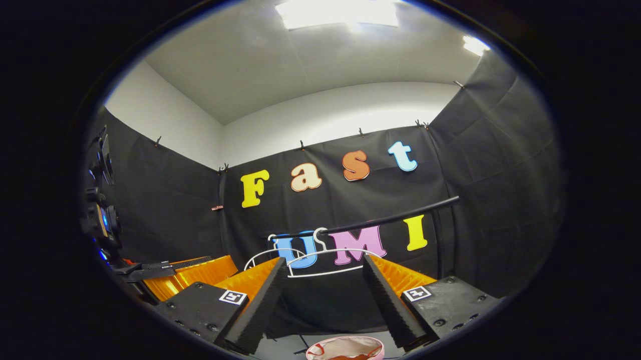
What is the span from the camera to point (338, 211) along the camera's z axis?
109.4 cm

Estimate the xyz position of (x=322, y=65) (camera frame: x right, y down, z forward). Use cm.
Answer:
(0.8, -181.9, 159.4)

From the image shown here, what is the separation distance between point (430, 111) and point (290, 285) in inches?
110.26

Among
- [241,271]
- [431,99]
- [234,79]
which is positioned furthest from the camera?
[431,99]

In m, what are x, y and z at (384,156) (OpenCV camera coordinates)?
(0.504, -0.250, 1.197)

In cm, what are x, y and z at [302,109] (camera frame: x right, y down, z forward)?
(-25.9, -115.4, 195.2)

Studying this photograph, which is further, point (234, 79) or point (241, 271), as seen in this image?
point (234, 79)

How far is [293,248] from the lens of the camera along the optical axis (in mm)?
1019

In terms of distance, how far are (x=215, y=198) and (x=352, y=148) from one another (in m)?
1.203

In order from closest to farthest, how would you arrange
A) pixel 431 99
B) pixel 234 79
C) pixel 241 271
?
pixel 241 271 → pixel 234 79 → pixel 431 99

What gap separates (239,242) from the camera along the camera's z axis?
1.001m

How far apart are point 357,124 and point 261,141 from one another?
1186mm

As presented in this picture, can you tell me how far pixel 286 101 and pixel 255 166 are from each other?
1532mm

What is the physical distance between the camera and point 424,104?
172.3cm

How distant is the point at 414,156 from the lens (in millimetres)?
1159

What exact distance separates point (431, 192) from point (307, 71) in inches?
86.57

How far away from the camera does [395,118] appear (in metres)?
1.668

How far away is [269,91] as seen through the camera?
73.75 inches

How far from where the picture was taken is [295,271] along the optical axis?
965 mm

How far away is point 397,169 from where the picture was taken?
1.140m

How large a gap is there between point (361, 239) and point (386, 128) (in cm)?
115.8

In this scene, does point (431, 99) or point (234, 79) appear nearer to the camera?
point (234, 79)

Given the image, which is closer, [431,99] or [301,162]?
[301,162]
